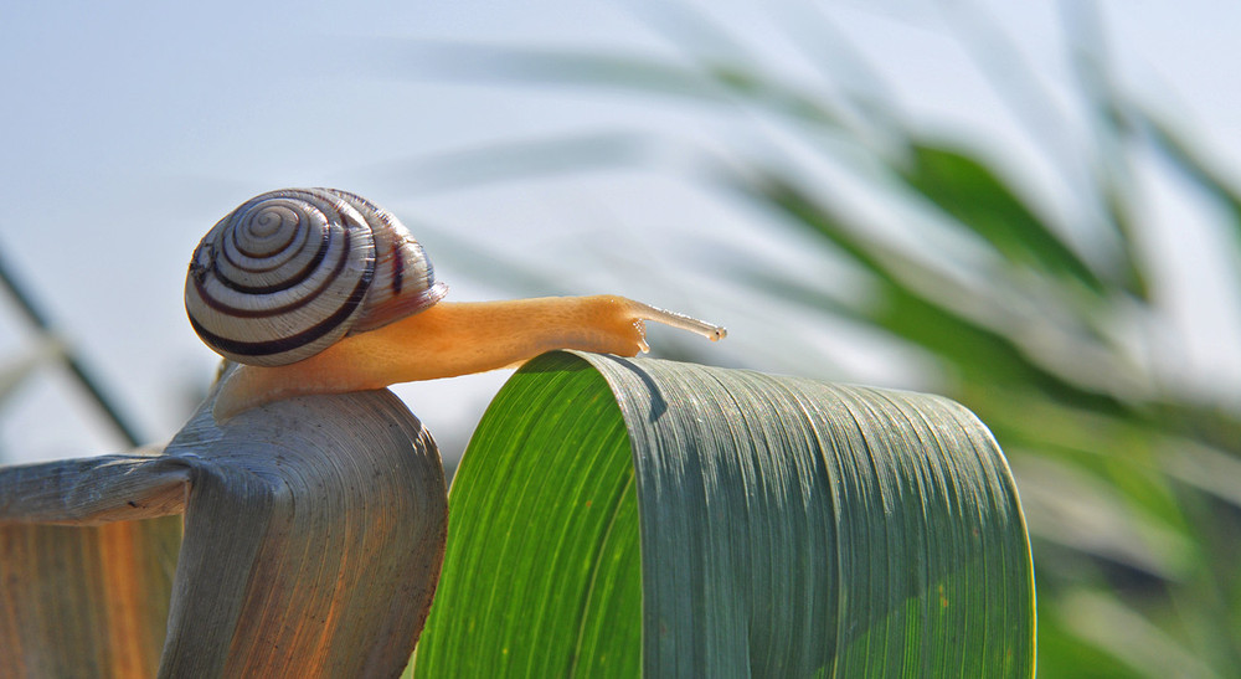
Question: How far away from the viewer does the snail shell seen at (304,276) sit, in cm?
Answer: Somewhere near 9.0 cm.

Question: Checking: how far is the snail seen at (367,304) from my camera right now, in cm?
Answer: About 9.4 cm from the camera.

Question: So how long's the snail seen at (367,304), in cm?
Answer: Approximately 4.2 cm.

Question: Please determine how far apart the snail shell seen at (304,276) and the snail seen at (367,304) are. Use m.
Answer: Roughly 0.006 m in a straight line.

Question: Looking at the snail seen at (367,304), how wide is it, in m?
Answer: 0.014 m, roughly.

